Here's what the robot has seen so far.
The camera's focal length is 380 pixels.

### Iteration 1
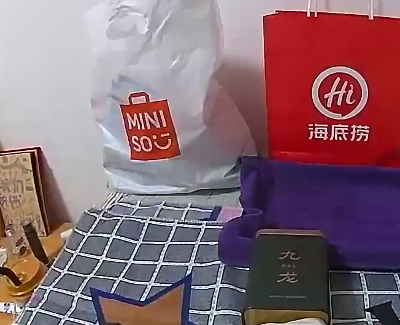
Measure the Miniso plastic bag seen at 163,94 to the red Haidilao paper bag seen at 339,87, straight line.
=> Approx. 256 millimeters
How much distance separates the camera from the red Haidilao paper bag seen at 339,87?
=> Approx. 533 millimeters

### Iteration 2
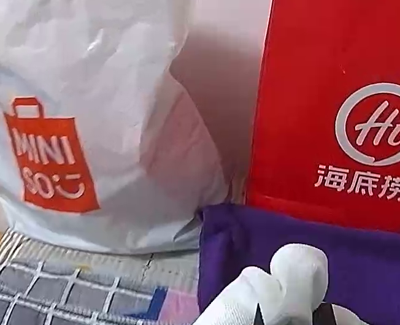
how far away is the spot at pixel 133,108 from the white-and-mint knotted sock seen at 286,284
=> Approx. 187 millimeters
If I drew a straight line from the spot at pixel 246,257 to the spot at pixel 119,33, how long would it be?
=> Approx. 240 millimeters
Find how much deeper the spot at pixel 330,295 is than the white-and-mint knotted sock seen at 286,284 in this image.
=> Approx. 230 millimeters

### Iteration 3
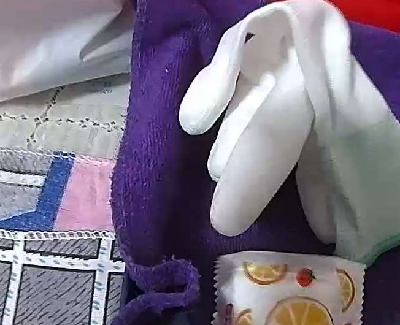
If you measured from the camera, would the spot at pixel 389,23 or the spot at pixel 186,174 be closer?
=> The spot at pixel 186,174
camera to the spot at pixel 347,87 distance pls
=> Approx. 116 millimeters
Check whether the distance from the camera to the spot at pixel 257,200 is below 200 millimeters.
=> Yes

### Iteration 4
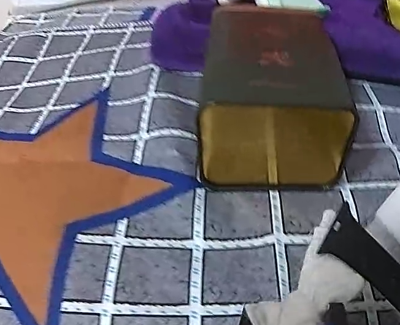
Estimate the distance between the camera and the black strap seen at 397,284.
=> Approx. 125 millimeters
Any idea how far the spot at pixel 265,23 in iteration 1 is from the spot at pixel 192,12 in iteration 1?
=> Approx. 118 millimeters
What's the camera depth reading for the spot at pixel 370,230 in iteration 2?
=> Approx. 364 millimeters
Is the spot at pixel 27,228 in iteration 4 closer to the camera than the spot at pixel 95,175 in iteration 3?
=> No
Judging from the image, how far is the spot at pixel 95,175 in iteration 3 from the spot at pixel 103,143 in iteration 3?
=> Approx. 18 millimeters
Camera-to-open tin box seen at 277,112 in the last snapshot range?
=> Approx. 174 millimeters
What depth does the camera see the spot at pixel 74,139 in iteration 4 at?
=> Approx. 253 millimeters
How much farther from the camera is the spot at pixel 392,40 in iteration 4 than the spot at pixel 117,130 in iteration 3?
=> 152 millimeters
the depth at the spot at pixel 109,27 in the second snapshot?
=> Approx. 236 millimeters
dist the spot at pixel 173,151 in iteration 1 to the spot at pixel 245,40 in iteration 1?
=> Approx. 255 millimeters
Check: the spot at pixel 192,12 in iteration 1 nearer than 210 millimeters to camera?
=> No
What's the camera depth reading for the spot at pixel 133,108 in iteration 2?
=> Approx. 258 millimeters
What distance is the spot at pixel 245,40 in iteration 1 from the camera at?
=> Approx. 655 millimeters
